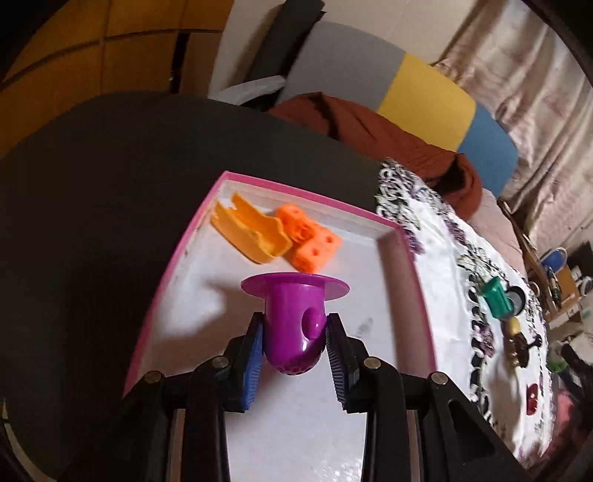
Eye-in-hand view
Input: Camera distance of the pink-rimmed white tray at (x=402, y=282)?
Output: Approx. 19.8 centimetres.
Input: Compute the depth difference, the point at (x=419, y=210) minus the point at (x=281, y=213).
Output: Approx. 13.8 centimetres.
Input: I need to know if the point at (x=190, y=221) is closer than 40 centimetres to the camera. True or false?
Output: True.
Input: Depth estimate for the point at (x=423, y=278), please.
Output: Approx. 23.1 centimetres.
